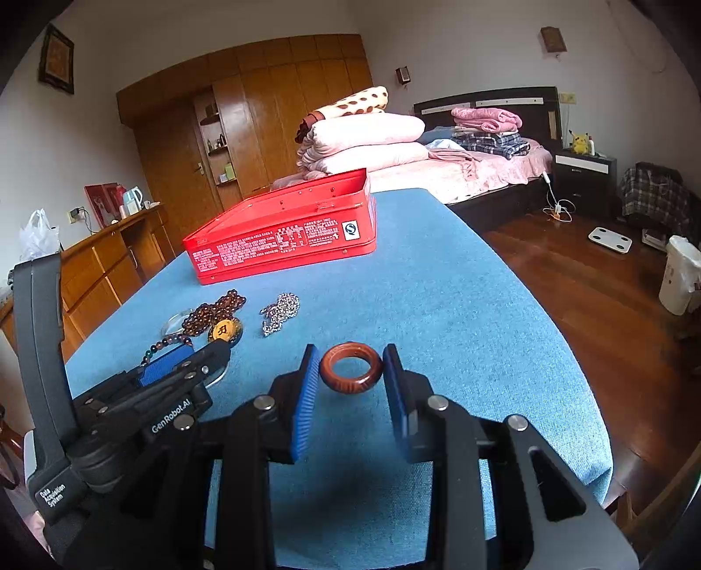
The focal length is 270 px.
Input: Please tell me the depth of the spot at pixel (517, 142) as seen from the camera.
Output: approx. 1.344 m
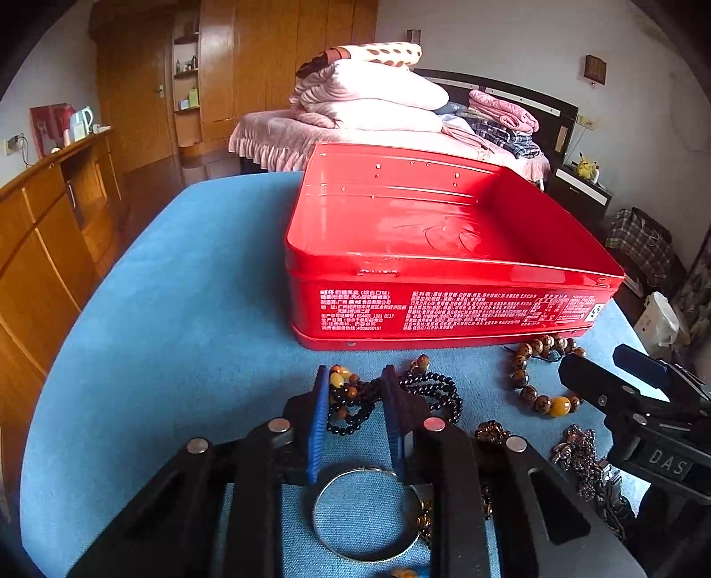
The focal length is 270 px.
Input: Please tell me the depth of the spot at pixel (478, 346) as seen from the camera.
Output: approx. 0.166 m
